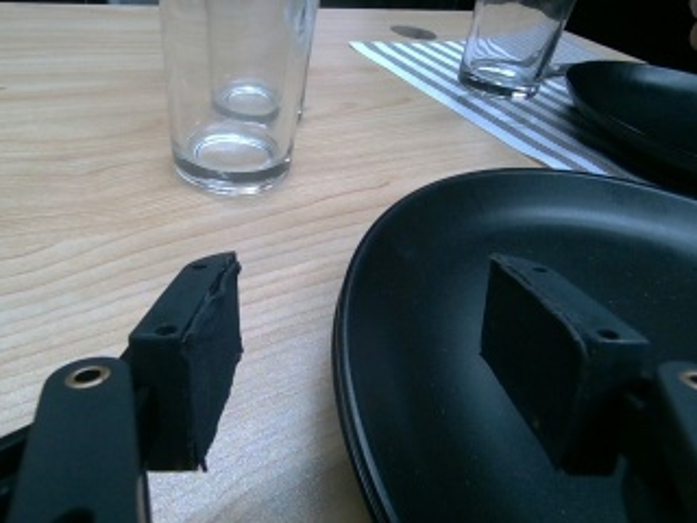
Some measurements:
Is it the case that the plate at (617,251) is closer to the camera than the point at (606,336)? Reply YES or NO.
NO
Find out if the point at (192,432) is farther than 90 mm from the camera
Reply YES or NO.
NO
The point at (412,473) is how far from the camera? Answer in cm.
10.6
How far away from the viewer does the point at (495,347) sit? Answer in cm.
9.7
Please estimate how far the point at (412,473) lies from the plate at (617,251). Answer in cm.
14.5
